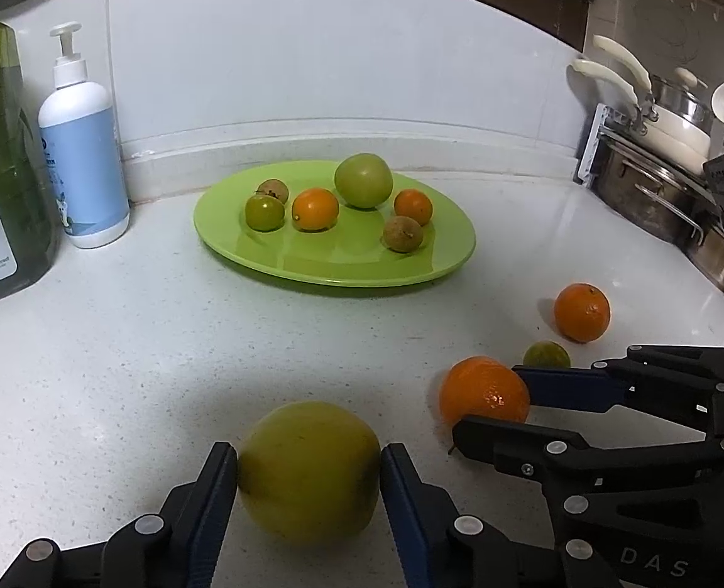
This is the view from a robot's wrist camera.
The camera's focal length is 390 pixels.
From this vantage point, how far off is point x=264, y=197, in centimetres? Roughly 27.1 cm.
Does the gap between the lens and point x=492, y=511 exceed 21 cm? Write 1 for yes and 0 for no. 0
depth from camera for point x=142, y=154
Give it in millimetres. About 311 mm.
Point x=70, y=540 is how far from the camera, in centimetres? It's roughly 9.3 cm from the lens.
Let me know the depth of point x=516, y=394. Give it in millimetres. Approximately 148 mm.
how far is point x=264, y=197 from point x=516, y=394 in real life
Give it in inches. My estimate is 8.4 in.
